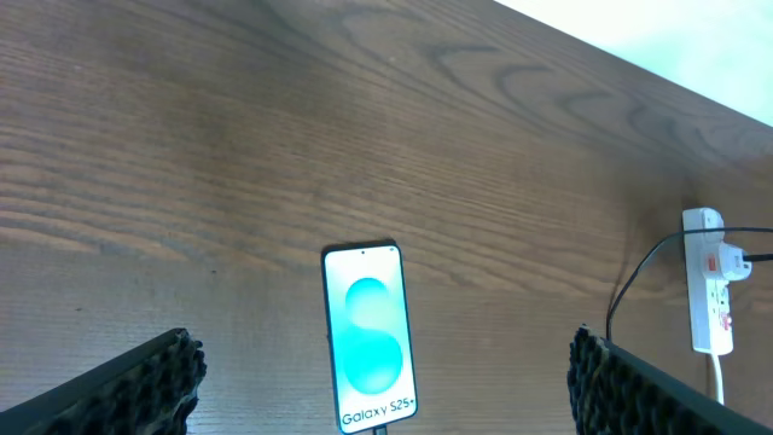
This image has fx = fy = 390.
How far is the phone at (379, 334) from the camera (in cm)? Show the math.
Real span ≈ 7.3 cm
Edges: (330, 340), (408, 332)
Apparent span = √((408 - 330)² + (340 - 332)²) = 78 px
Distance from the camera = focal length · real span / apparent span = 390 · 7.3 / 78 = 36.5 cm
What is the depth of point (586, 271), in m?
0.481
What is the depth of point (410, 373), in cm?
35.9
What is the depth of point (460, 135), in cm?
43.0
